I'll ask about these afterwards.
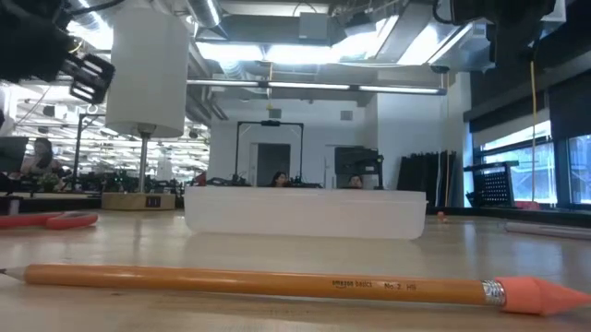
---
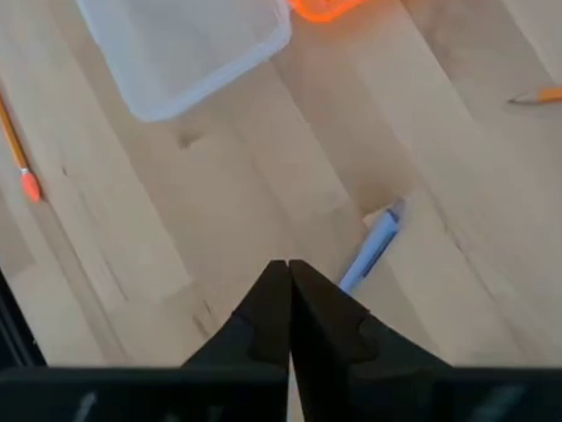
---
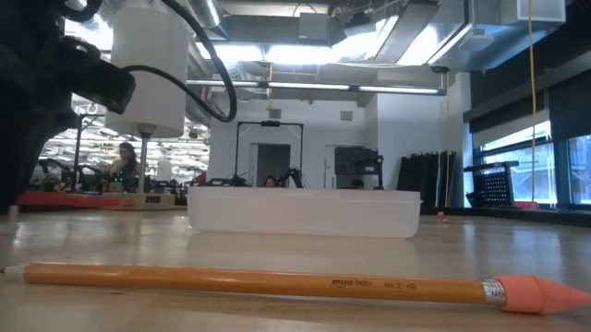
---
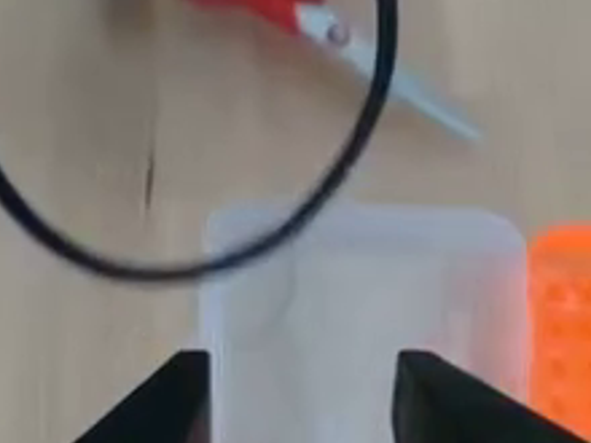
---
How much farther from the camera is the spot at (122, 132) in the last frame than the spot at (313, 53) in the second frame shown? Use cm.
11 cm
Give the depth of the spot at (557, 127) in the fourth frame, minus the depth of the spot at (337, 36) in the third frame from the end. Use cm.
15 cm
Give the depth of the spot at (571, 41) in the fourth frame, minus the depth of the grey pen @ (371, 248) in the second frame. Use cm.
16 cm
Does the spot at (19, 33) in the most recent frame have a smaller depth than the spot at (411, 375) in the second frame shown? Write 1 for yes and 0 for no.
0
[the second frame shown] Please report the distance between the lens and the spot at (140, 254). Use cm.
~34 cm
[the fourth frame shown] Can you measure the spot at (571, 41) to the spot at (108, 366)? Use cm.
~27 cm
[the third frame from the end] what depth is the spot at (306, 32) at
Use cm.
~29 cm
